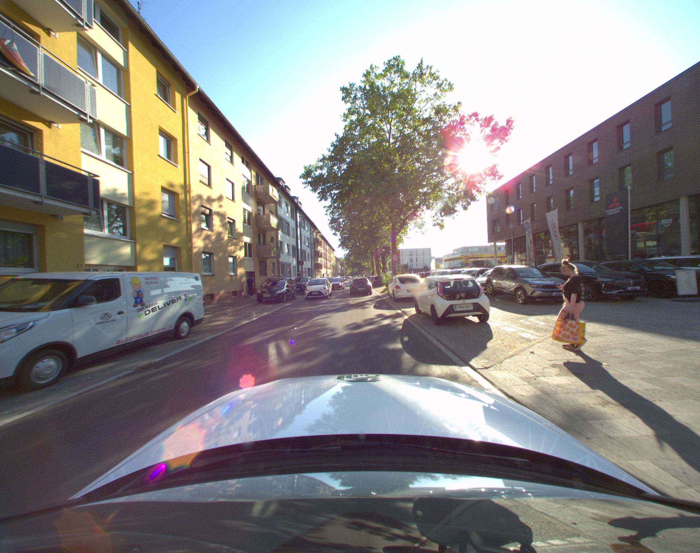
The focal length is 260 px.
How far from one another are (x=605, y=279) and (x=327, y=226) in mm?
26908

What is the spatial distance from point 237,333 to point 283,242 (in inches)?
1017

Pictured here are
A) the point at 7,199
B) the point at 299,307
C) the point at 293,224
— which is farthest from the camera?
the point at 293,224

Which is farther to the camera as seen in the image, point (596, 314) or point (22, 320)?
point (596, 314)

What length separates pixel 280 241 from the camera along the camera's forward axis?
32.1 metres

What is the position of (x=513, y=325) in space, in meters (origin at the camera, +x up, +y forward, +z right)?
(-1.38, 7.22, 4.38)

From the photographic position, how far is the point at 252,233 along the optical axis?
23610mm

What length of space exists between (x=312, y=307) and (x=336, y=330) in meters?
6.79

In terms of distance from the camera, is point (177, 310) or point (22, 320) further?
point (177, 310)

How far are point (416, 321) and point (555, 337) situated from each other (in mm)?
4161

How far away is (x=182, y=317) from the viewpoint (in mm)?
7597

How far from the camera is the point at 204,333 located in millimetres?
8346

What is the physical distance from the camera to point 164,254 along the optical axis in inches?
506

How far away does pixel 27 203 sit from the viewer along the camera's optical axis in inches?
258

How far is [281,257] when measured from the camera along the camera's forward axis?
32.1 meters

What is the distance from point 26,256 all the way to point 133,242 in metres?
3.29

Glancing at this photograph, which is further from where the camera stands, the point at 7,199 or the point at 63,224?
the point at 63,224

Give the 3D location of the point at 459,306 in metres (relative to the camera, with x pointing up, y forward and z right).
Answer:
(-0.92, 7.71, 3.08)

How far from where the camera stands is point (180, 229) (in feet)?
45.1

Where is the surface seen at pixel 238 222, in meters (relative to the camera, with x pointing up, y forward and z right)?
(4.12, 20.75, -9.22)

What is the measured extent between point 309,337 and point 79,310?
451 cm

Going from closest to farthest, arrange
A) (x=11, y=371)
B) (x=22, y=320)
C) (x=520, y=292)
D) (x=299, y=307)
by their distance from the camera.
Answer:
(x=11, y=371) → (x=22, y=320) → (x=520, y=292) → (x=299, y=307)

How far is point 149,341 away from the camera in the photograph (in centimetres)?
643
